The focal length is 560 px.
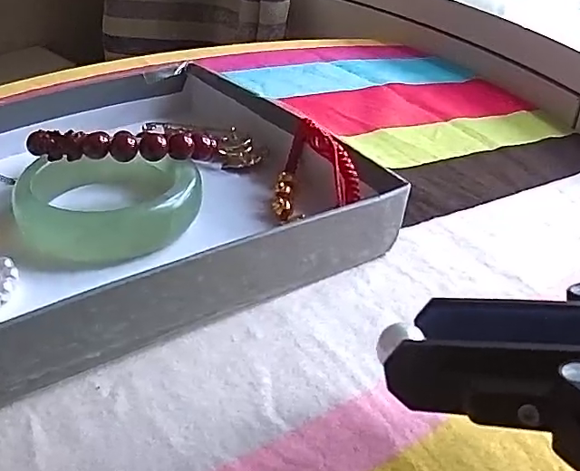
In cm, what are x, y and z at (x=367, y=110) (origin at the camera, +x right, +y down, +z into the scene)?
(5.6, -8.9, 38.5)

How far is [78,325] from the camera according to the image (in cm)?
14.7

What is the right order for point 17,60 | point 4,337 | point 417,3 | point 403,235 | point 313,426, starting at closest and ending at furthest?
point 4,337 < point 313,426 < point 403,235 < point 417,3 < point 17,60

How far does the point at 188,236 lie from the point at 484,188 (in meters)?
0.180

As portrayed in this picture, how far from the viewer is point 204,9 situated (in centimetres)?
82.9

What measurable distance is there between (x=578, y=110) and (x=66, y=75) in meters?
0.438

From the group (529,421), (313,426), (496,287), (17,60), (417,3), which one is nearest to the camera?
(529,421)

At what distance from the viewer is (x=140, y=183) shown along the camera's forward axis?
0.249 metres

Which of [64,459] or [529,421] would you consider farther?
[64,459]

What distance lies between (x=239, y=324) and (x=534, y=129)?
1.163 feet

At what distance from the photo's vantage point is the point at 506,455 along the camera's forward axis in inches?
6.25

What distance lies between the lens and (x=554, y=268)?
25.5 cm

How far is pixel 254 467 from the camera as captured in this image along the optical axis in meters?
0.142

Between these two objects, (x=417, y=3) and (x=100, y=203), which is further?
(x=417, y=3)

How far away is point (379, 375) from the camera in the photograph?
178 millimetres

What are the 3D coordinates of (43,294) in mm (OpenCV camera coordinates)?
(-87, 19, 185)

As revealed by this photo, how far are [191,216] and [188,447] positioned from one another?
0.103m

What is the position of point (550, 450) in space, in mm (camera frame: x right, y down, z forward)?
(91, 63, 163)

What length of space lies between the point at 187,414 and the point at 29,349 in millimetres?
49

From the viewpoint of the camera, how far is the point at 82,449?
0.137 meters

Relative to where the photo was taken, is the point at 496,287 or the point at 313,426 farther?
the point at 496,287

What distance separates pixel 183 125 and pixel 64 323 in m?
0.181

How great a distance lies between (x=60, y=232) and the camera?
0.194 m
